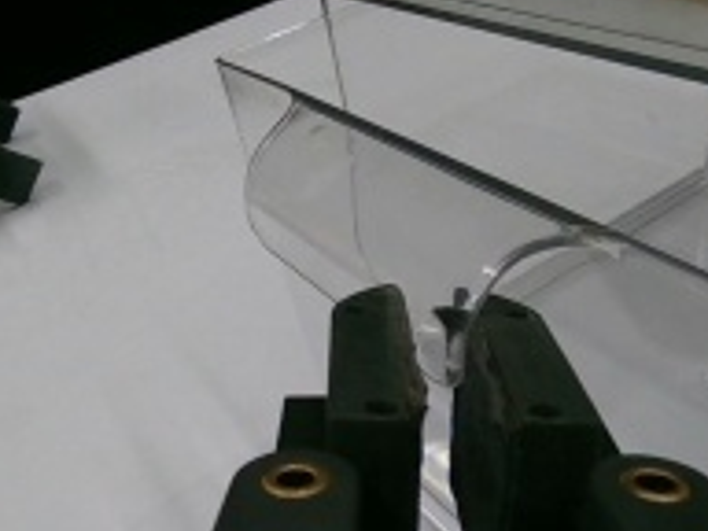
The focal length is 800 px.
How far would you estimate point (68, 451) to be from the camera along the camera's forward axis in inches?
9.49

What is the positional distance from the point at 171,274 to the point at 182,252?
0.048 feet

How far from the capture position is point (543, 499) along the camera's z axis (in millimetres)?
76

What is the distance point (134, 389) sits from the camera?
0.856 ft

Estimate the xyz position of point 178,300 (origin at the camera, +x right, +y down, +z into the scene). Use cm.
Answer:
(-6.5, 1.3, 29.9)

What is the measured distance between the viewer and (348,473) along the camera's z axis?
0.232 feet

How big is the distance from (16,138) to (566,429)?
18.58 inches

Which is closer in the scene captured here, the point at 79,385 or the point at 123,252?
the point at 79,385

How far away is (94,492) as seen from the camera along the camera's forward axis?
0.738ft

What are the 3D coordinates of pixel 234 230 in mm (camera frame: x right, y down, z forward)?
(-49, -14, 335)

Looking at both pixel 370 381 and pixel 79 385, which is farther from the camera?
pixel 79 385

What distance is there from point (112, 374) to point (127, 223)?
4.30 inches

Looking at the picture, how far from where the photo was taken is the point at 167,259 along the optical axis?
0.327 meters

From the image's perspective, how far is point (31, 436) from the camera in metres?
0.251

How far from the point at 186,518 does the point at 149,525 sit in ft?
0.033

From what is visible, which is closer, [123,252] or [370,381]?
[370,381]

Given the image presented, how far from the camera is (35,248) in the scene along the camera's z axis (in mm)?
358

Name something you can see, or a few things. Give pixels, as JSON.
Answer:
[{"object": "small clear handle", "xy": [462, 300]}]
